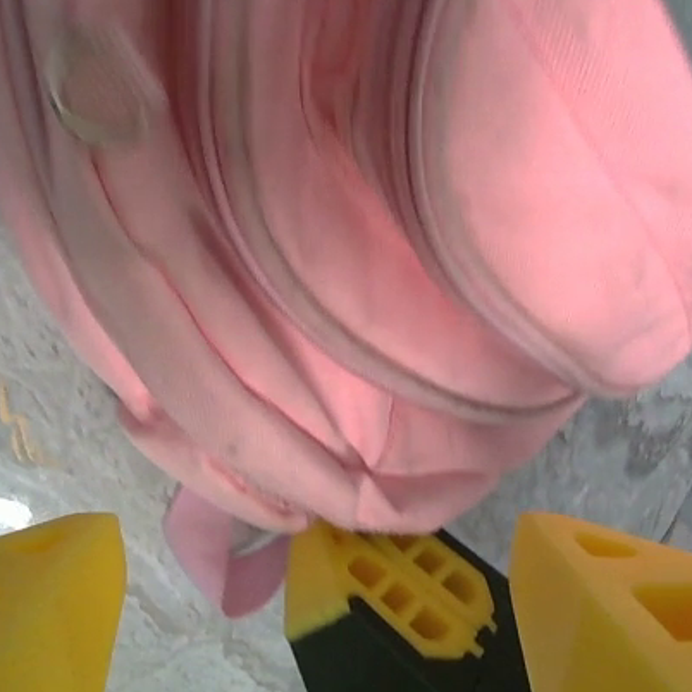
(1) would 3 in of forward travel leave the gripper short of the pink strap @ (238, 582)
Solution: Yes.
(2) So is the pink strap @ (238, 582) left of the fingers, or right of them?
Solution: left
